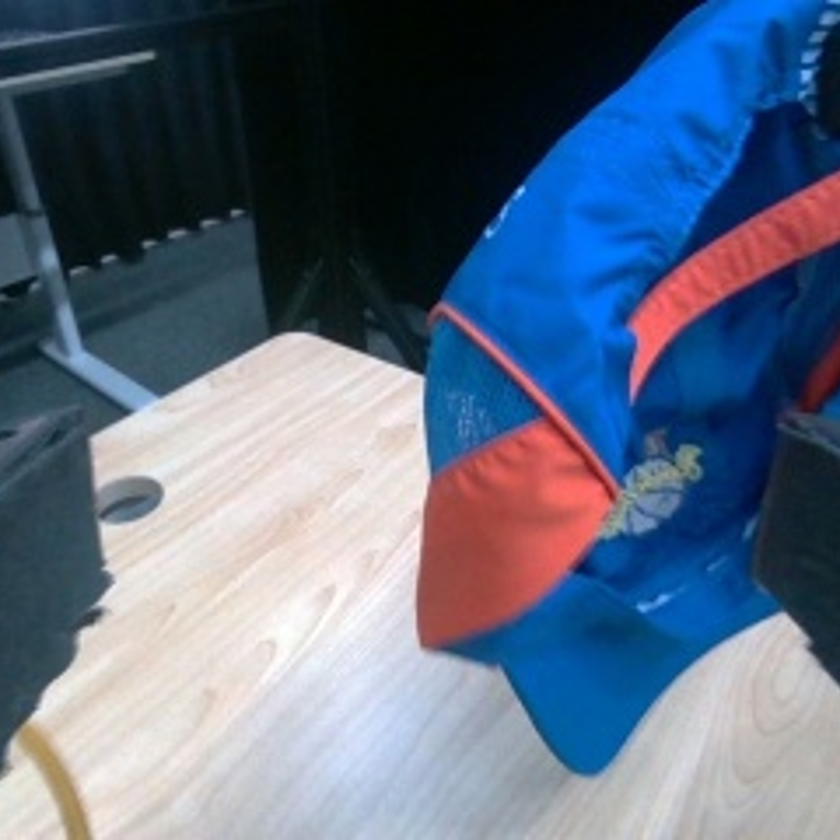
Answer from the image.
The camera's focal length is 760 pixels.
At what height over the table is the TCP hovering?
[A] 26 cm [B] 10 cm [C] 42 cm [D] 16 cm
A
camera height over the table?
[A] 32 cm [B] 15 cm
A
